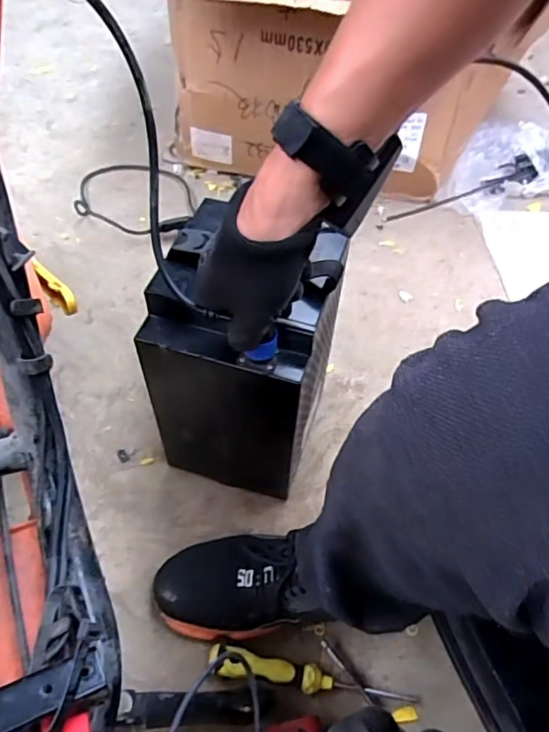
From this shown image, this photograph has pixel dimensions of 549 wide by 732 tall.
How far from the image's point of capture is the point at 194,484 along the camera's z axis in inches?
25.03

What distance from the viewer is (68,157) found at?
109.8cm

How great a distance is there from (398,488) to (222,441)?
0.436 metres

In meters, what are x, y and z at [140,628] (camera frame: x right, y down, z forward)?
(-0.141, 0.277, 0.530)

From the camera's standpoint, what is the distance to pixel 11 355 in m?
0.349

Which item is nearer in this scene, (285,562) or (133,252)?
(285,562)

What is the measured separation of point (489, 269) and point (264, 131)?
456mm

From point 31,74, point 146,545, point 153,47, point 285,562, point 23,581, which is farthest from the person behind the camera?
point 153,47

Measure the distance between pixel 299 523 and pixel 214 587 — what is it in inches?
5.88

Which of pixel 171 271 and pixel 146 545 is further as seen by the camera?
pixel 146 545

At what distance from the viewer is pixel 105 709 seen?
0.985ft

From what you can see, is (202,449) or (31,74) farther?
(31,74)

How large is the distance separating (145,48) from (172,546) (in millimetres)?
1358

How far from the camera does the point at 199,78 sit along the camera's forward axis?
928 millimetres

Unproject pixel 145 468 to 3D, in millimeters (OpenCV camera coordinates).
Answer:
(-161, 130, 648)

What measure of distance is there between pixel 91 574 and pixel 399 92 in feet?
1.153

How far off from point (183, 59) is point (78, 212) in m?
0.305

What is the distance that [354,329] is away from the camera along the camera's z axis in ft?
2.643

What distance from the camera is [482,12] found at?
0.289 metres

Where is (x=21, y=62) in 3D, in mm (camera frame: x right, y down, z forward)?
(-601, -709, 1339)

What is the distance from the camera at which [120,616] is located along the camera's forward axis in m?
0.534

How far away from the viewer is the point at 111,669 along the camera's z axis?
0.314 meters

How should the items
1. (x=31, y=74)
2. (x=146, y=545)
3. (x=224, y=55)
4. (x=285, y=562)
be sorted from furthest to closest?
(x=31, y=74)
(x=224, y=55)
(x=146, y=545)
(x=285, y=562)
